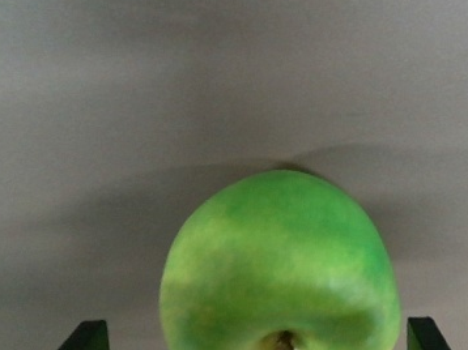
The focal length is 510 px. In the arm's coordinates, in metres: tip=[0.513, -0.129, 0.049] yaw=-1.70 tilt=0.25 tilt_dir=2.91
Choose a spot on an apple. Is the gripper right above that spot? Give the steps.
Apple: pixel (281, 294)
Spot straight below the gripper: (258, 328)
Offset right in the picture ~ 0.009 m
Offset up in the picture ~ 0.018 m
Picture right, in the arm's axes = (cos(yaw), sin(yaw)) = (cos(-1.70), sin(-1.70)) = (-0.129, -0.992)
Picture up, in the arm's axes = (-sin(yaw), cos(yaw)) = (0.992, -0.129)
Move = offset right * picture right + offset up * picture up = 0.009 * (-0.129, -0.992) + 0.018 * (0.992, -0.129) = (0.017, -0.011) m
New position = tip + move = (0.513, -0.129) + (0.017, -0.011) = (0.530, -0.140) m
Length of the move = sqrt(0.017**2 + (-0.011)**2) = 0.02025 m
Lined up (within 0.02 m)? 0.02025 >= 0.02, so no
